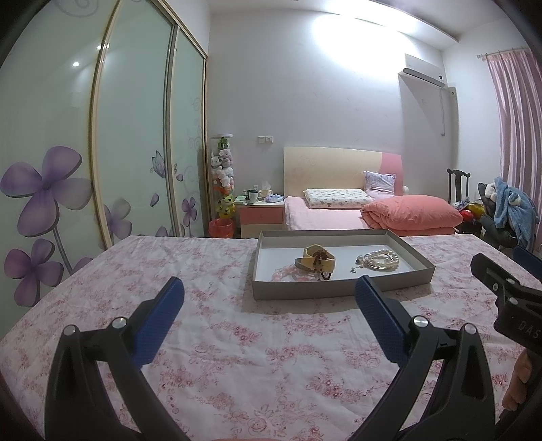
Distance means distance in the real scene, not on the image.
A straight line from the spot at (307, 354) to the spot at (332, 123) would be 96.0 inches long.
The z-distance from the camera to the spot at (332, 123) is 84.9 inches.
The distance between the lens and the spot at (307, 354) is 8.0 inches.
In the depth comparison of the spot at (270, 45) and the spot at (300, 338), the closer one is the spot at (300, 338).
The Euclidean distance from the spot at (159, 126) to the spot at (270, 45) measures 69.8 inches.
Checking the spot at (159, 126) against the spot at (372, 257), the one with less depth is the spot at (372, 257).
